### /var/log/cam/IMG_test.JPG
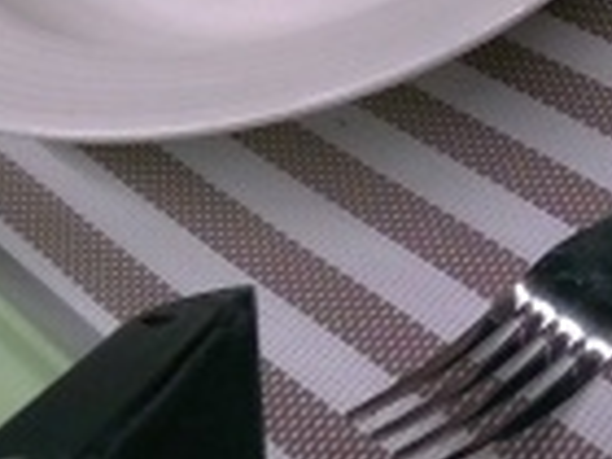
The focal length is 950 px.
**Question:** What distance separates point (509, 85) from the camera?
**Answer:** I'd say 20.9 centimetres.

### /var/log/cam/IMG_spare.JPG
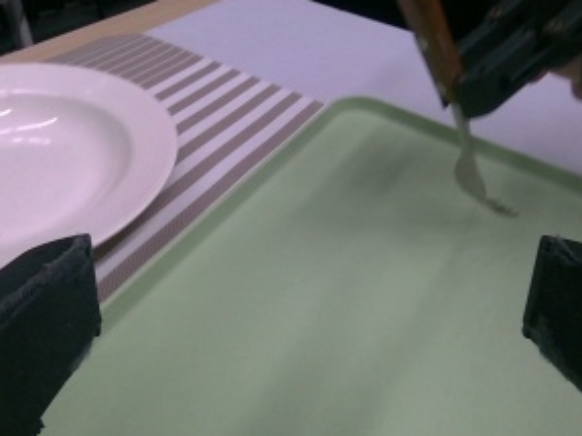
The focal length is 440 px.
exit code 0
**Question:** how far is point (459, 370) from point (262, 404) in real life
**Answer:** 10.2 centimetres or so.

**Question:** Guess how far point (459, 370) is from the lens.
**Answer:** About 22.5 centimetres from the camera.

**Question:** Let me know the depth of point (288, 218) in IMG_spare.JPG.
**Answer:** I'd say 28.6 centimetres.

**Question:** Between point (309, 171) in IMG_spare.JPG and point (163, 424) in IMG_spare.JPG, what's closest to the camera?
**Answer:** It looks like point (163, 424) in IMG_spare.JPG is nearer.

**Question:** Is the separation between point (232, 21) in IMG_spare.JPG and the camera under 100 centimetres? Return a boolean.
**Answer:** True

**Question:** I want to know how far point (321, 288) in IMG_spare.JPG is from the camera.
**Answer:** Approximately 25.0 centimetres.

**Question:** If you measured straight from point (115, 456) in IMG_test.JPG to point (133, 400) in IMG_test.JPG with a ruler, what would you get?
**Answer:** Around 0.6 centimetres, point to point.

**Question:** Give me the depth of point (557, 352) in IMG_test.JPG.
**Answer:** 16.8 centimetres or so.

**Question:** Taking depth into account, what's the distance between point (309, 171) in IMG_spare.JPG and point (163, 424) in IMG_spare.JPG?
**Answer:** 19.6 centimetres

